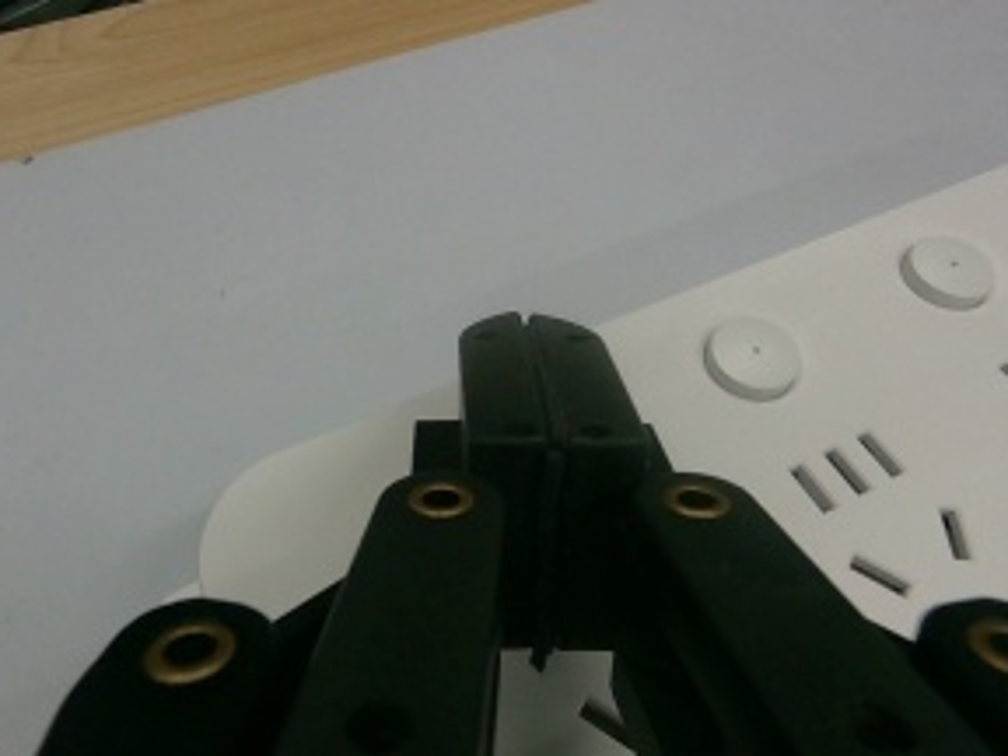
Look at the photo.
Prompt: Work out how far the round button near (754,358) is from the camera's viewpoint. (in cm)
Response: roughly 12.2cm

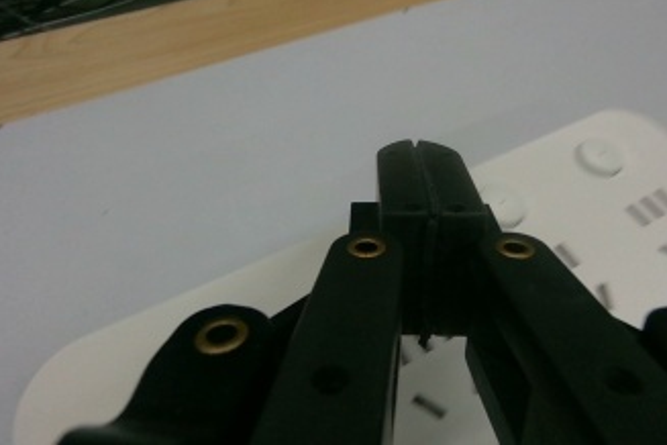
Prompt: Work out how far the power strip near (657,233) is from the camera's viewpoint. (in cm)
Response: roughly 13.2cm

